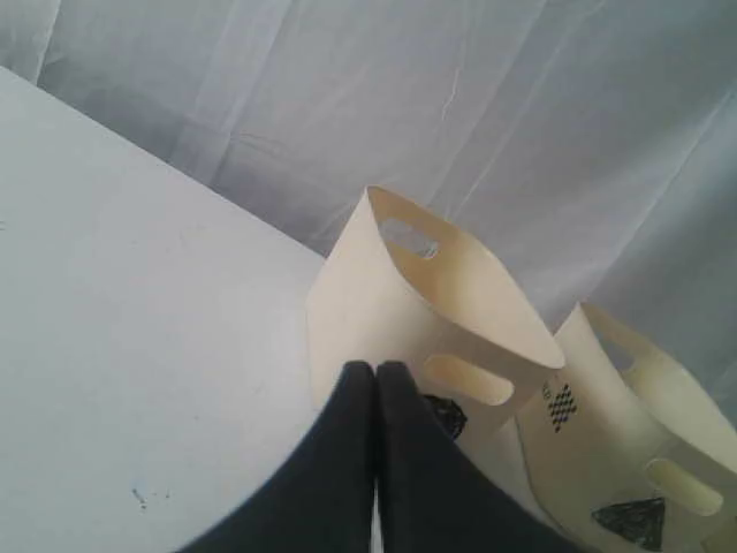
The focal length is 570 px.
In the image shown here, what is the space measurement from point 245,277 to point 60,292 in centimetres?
20.5

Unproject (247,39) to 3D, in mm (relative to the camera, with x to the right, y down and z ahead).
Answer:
(-150, -265, 715)

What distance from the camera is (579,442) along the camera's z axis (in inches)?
20.37

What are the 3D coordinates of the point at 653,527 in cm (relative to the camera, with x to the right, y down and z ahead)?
(25.6, 24.7, 51.1)

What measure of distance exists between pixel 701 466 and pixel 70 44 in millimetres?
834

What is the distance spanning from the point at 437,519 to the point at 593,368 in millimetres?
520

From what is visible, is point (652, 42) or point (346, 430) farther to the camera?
point (652, 42)

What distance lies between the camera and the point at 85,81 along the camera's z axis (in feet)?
2.448

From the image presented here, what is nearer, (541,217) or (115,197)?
(115,197)

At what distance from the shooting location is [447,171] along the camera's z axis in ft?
2.466

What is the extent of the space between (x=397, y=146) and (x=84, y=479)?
21.54 inches

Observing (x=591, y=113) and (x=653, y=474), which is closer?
(x=653, y=474)

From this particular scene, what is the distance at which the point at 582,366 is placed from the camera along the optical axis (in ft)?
1.816

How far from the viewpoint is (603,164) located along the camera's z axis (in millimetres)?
733

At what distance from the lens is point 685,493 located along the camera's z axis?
0.505m

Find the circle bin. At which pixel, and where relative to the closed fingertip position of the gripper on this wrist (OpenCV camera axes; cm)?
(426,324), offset (4.0, 1.9, 27.7)

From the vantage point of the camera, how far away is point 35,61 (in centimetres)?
74.1

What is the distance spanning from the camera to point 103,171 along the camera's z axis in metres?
0.610
